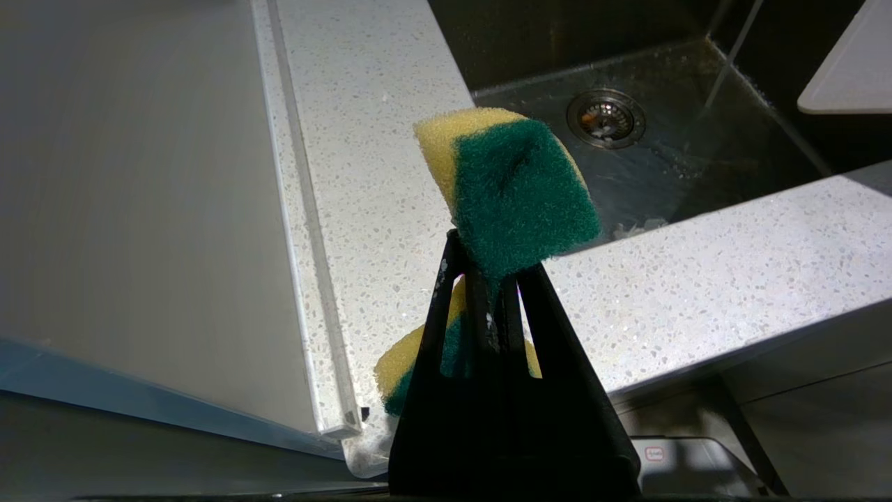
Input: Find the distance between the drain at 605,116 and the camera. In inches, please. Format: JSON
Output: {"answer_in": 27.4}
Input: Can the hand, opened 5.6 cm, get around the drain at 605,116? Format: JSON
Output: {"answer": false}
